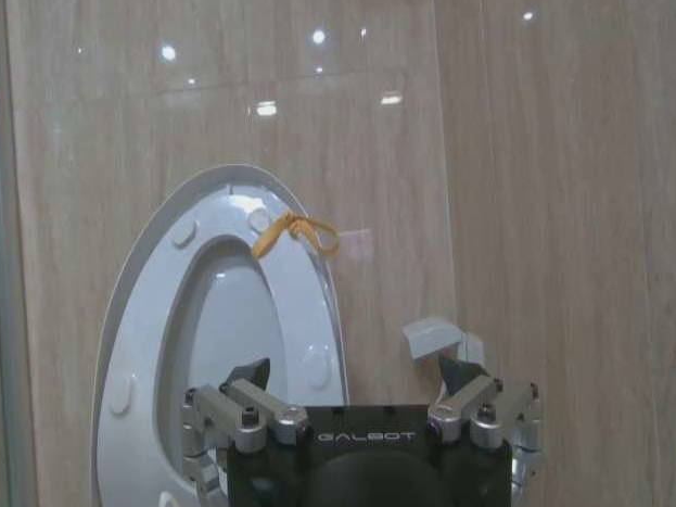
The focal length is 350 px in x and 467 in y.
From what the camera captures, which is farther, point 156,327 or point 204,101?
point 204,101

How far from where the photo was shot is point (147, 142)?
2.952 ft

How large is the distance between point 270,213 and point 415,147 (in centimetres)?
45.6

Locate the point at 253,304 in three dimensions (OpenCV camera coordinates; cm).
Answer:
(-14.7, 6.7, 62.2)

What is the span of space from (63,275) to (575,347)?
1.094 m

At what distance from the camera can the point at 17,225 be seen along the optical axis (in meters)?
0.897

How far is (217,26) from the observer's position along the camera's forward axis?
900 millimetres

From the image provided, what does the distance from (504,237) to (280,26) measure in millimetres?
658

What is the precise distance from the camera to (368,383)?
89.3cm

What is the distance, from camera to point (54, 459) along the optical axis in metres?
0.871

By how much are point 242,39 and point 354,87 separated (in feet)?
0.964

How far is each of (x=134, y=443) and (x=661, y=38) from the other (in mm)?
734

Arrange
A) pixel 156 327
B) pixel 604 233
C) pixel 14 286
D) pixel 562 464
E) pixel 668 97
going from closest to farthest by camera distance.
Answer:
pixel 668 97
pixel 604 233
pixel 562 464
pixel 156 327
pixel 14 286

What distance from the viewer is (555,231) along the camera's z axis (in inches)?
19.11

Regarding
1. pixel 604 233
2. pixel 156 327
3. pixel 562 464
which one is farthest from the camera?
pixel 156 327

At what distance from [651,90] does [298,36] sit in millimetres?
750

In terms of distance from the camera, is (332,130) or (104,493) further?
(332,130)

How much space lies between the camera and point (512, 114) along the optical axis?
1.908 feet

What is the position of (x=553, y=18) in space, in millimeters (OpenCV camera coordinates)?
(289, -235, 472)

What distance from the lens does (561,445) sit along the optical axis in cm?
49.5

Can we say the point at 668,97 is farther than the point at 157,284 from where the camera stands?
No

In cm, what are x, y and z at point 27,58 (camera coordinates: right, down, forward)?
(-77.5, -36.6, 90.7)

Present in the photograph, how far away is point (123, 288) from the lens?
59.5 centimetres
